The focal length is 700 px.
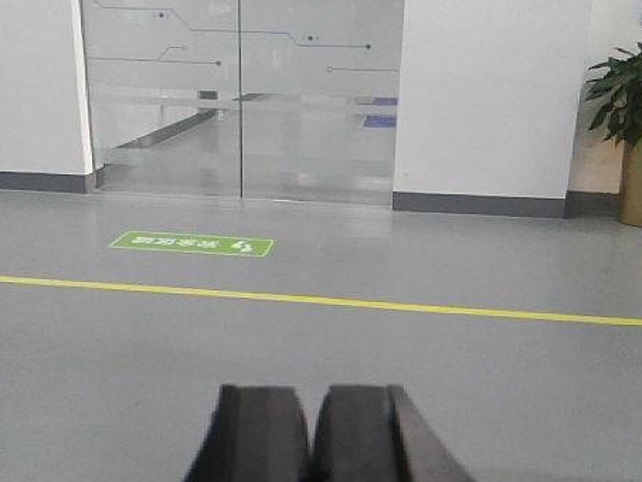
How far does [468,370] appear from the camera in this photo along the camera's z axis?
2.172 m

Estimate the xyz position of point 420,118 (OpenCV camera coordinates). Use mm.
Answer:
(552, -682, 3873)

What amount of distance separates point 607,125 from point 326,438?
13.149ft

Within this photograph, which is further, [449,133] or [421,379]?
[449,133]

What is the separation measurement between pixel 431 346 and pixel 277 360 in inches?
23.52

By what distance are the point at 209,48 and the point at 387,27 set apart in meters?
1.021

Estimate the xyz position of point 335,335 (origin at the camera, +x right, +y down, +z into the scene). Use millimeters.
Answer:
(49, 326, 2390)

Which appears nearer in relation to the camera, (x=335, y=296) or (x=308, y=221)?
(x=335, y=296)

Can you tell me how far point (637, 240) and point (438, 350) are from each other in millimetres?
1767

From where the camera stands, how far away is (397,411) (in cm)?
10.5

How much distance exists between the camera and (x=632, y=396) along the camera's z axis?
2.041 meters

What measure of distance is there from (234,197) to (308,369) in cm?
238.3

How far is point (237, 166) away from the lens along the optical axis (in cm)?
412.7

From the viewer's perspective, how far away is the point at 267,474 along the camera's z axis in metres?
0.189

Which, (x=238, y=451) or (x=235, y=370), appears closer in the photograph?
(x=238, y=451)

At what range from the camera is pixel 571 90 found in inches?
147.95

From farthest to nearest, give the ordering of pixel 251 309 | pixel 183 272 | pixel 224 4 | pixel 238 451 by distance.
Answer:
pixel 224 4, pixel 183 272, pixel 251 309, pixel 238 451

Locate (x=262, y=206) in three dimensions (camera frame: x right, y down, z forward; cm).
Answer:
(-33.4, -20.0, 399.9)

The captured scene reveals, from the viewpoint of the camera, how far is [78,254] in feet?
9.484

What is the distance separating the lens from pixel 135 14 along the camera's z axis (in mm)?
4004

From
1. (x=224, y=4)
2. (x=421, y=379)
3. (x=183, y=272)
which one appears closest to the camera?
(x=421, y=379)

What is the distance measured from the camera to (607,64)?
12.295 feet

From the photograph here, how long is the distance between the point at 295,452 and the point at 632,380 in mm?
2197
